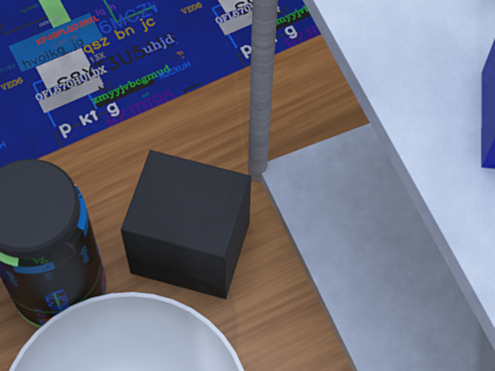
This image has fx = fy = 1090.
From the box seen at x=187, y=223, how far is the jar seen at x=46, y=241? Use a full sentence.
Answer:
The distance of the box seen at x=187, y=223 from the jar seen at x=46, y=241 is about 0.116 metres.
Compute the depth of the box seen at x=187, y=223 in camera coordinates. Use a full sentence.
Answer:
By my estimate, the box seen at x=187, y=223 is 0.749 metres from the camera.
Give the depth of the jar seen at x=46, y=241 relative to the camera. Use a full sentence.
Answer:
The jar seen at x=46, y=241 has a depth from the camera of 0.668 metres.
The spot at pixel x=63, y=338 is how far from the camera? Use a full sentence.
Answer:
The photo places the spot at pixel x=63, y=338 at a depth of 0.766 metres.
